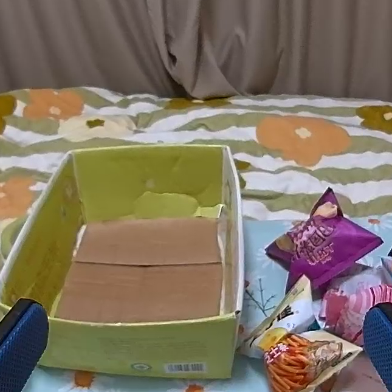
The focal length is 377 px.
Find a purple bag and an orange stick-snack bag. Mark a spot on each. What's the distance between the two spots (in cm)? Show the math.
Purple bag: pixel (320, 245), depth ≈ 44.7 cm
Orange stick-snack bag: pixel (302, 363), depth ≈ 32.1 cm
Offset across the image ≈ 11.0 cm
Depth offset = 44.7 − 32.1 = 12.6 cm
Distance = √(offset across the image² + depth offset²) = √(11.0² + 12.6²) = 16.7 cm
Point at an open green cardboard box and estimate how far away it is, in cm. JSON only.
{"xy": [141, 348], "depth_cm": 33.5}
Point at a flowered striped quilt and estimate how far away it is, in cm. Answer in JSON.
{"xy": [299, 141], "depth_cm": 111.5}
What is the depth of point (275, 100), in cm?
141.1
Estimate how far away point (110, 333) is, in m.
0.320
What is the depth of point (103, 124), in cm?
122.4
